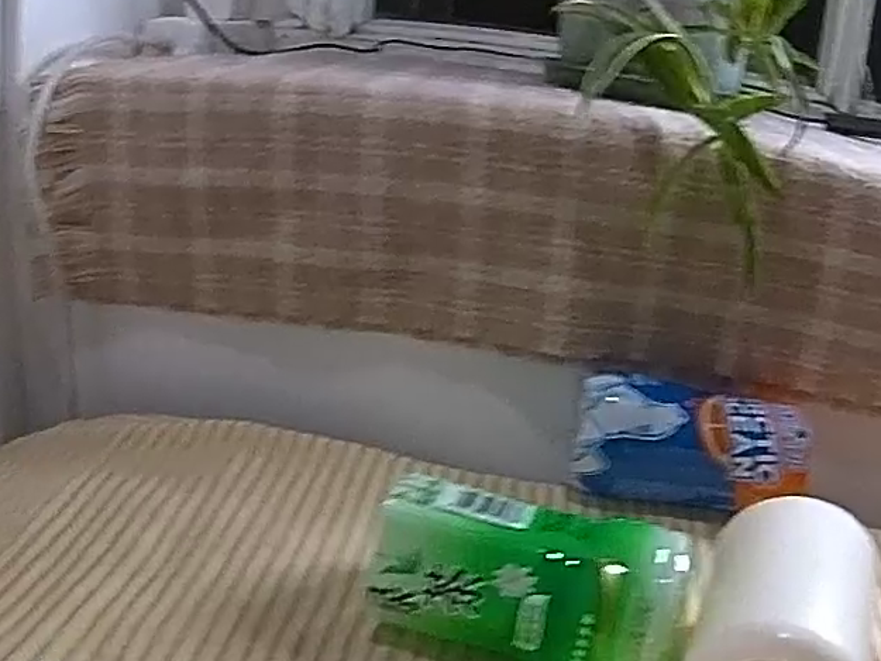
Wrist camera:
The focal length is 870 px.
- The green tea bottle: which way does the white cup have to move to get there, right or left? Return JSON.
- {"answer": "left"}
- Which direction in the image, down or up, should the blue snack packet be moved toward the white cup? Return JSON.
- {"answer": "down"}
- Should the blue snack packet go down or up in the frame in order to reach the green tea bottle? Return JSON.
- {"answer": "down"}
